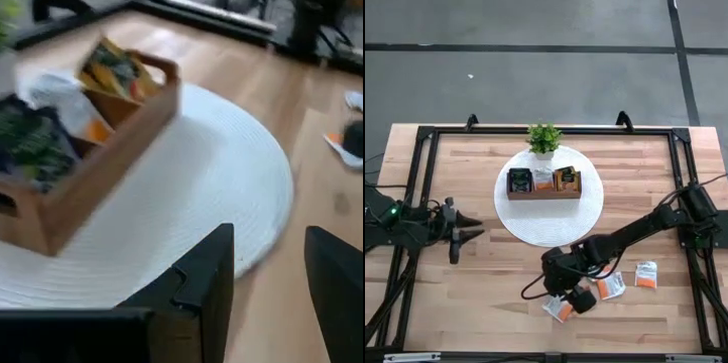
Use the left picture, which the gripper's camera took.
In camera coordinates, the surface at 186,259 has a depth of 80 millimeters.
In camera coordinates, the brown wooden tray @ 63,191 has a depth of 264 millimeters.
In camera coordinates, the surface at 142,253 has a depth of 282 millimeters.
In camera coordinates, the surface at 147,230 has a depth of 301 millimeters.
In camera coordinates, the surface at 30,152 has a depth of 271 millimeters.
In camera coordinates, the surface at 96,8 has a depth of 669 millimeters.
